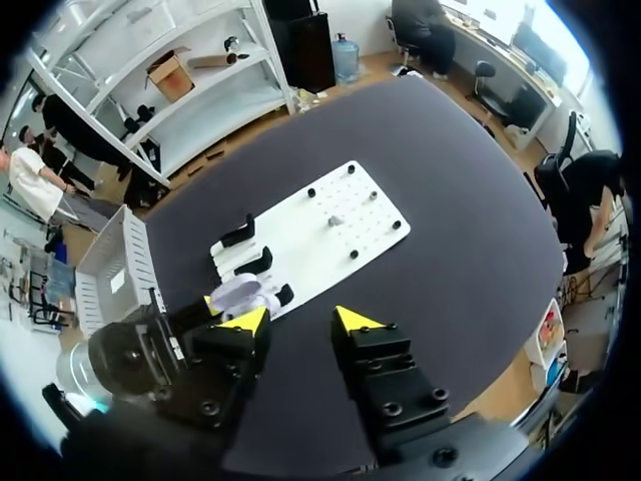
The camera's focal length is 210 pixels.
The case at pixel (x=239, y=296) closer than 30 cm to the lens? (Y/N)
Y

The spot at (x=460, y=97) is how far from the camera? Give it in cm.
Looks like 130.8 cm.

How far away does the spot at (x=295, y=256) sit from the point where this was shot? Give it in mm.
Maybe 318 mm.

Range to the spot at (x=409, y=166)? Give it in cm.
Estimated at 34.1 cm.

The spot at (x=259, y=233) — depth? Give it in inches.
The depth is 13.3 in.

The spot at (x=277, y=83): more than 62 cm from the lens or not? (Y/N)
Y

